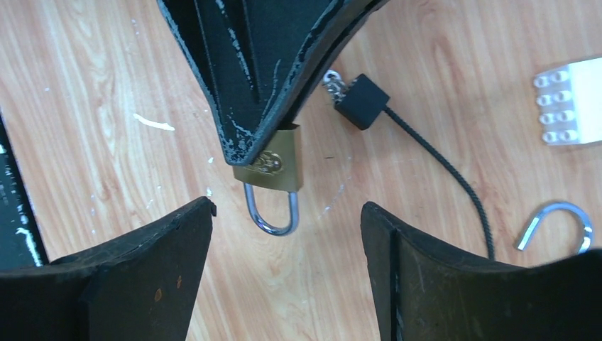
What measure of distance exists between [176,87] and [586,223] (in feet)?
1.223

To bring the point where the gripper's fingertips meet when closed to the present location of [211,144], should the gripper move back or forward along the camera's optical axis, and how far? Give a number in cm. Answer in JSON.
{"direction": "forward", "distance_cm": 10.0}

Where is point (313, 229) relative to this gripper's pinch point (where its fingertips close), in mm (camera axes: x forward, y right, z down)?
(108, 19, 33)

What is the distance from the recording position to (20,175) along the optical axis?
0.240 m

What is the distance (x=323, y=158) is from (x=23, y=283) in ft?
0.719

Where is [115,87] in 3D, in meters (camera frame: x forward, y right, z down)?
(0.243, -0.147, -0.065)

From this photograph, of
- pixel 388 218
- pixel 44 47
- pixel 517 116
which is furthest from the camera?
pixel 517 116

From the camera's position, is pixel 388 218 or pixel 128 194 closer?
pixel 388 218

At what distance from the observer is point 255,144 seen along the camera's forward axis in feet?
0.419

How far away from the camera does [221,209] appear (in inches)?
9.89

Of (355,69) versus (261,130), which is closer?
(261,130)

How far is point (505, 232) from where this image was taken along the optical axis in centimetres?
26.9

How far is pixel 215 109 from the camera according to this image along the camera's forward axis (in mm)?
128

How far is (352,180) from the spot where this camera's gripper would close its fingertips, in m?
0.121

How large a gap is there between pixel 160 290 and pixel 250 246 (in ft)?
0.530

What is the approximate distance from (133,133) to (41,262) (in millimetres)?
127

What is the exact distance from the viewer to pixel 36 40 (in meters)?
0.238

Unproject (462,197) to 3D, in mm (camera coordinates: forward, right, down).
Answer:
(265, 144, 25)

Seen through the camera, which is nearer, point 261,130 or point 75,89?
point 261,130

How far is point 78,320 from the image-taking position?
6.2 cm

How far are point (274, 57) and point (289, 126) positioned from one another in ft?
0.109

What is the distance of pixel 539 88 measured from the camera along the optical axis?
0.264 metres

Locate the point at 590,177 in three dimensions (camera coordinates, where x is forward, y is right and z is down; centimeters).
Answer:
(27.3, 26.4, 0.8)

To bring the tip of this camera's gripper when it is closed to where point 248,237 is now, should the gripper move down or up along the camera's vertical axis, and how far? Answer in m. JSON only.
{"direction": "down", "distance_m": 0.039}

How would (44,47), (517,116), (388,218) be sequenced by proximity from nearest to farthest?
(388,218)
(44,47)
(517,116)

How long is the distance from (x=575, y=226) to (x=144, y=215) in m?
0.377

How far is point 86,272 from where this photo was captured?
63 mm
